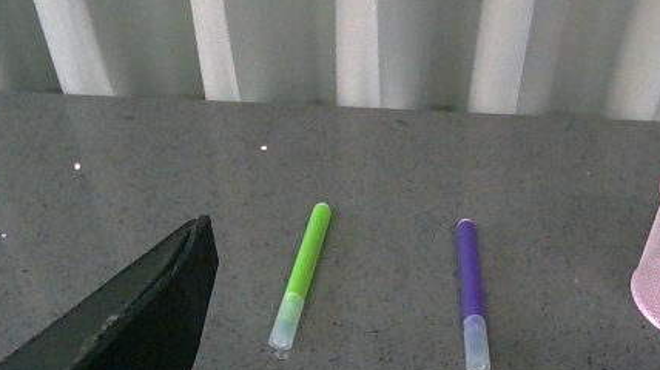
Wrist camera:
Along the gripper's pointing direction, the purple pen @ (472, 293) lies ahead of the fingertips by 23.9 centimeters.
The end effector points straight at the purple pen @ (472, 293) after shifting 4.2 centimeters to the right and 26.0 centimeters down.
